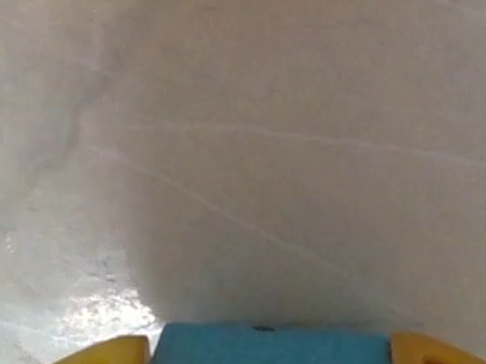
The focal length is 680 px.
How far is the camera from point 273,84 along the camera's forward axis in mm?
86

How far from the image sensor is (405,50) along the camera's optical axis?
3.21 inches

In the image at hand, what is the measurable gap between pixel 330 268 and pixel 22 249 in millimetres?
45

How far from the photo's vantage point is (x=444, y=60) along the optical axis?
0.08 meters

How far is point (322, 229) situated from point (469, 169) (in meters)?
0.02

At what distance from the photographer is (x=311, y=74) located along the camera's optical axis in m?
0.08

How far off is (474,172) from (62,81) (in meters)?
0.06

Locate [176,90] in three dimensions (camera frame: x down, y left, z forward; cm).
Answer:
(-1.2, 0.9, 8.8)

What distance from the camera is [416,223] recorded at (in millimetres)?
91

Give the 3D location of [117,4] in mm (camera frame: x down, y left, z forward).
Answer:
(-23, 16, 84)

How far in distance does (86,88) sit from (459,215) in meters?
0.05

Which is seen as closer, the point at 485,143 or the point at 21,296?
the point at 485,143

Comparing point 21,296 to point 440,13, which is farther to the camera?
point 21,296

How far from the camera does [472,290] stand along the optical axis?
95 millimetres

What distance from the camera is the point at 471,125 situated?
0.277ft

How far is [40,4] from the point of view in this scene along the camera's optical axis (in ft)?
0.28

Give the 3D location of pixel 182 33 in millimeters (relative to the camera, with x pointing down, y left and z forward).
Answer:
(-19, 8, 84)

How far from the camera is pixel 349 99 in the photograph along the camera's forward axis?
0.09 meters

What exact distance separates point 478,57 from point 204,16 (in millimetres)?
34
